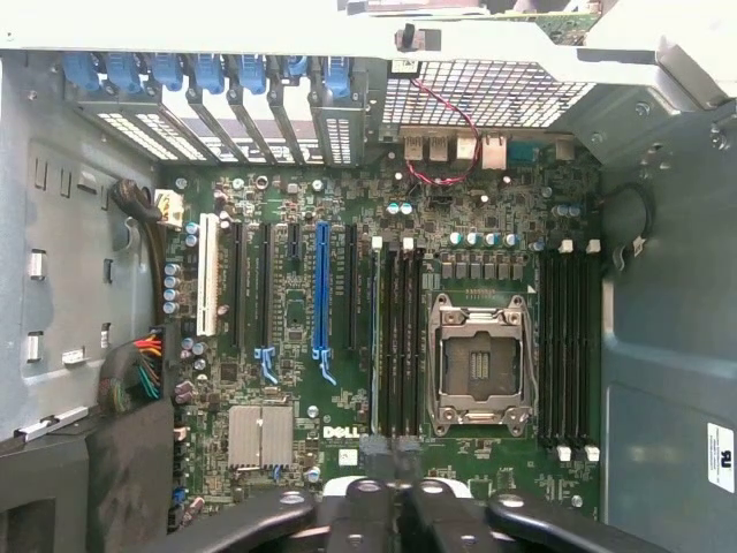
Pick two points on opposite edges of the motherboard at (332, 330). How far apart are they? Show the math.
Real span: about 30.9 cm
Endpoints: (182, 332), (597, 329)
Apparent span = sqrt((597 - 182)^2 + (332 - 329)^2) = 415 px
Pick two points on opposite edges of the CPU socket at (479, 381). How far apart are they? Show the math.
Real span: about 8.5 cm
Endpoints: (479, 308), (479, 423)
Apparent span = 423 - 308 = 115 px
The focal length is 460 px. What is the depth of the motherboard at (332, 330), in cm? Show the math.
Depth = focal length * real span / apparent span = 460 * 30.9 / 415 = 34.3 cm
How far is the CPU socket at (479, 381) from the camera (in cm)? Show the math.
Depth = focal length * real span / apparent span = 460 * 8.5 / 115 = 34.0 cm
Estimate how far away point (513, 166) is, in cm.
34.4
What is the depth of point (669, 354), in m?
0.27
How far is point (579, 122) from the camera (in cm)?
28.1
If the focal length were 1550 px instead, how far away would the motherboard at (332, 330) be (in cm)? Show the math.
Depth = focal length * real span / apparent span = 1550 * 30.9 / 415 = 115.4 cm
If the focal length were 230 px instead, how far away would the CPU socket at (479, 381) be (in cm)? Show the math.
Depth = focal length * real span / apparent span = 230 * 8.5 / 115 = 17.0 cm
